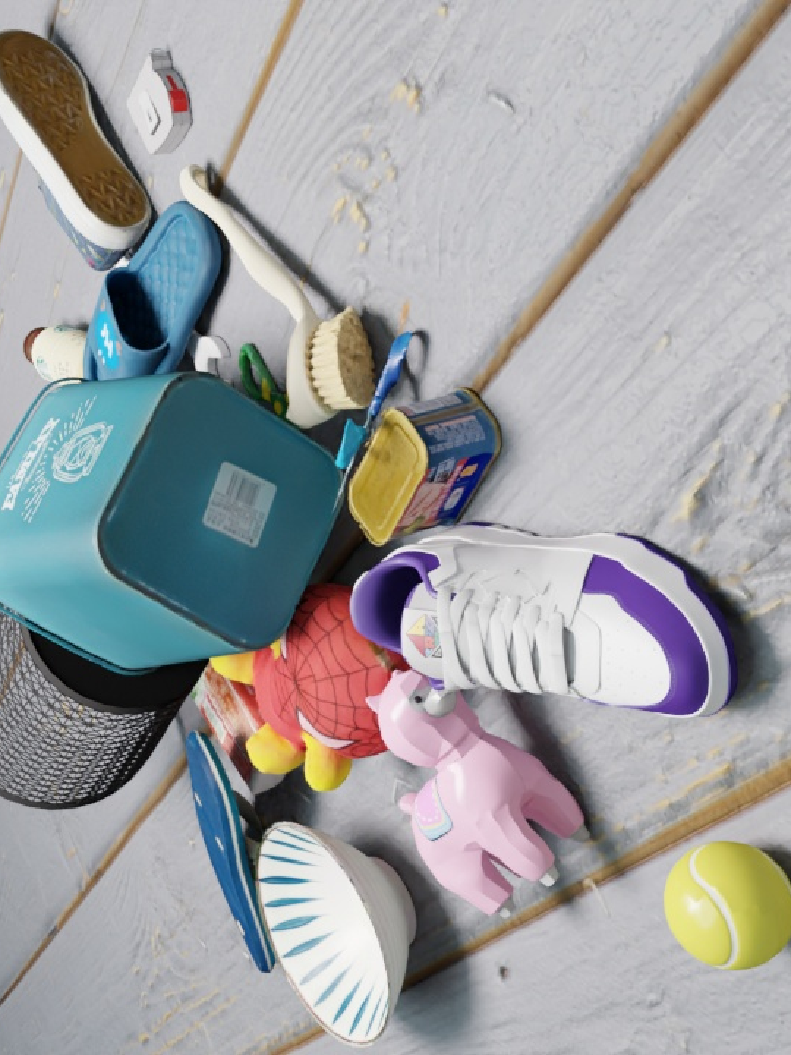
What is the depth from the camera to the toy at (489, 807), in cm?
85.0
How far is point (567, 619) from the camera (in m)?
0.712
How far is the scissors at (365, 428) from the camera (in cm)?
86.2
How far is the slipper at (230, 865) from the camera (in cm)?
117.8
